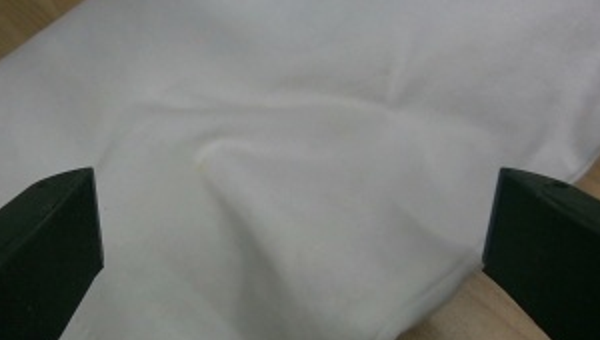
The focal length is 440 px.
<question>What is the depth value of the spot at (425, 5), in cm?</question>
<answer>~15.5 cm</answer>
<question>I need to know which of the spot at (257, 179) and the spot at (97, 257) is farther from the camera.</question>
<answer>the spot at (257, 179)</answer>
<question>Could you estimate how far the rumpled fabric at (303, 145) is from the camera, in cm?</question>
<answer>~13.9 cm</answer>
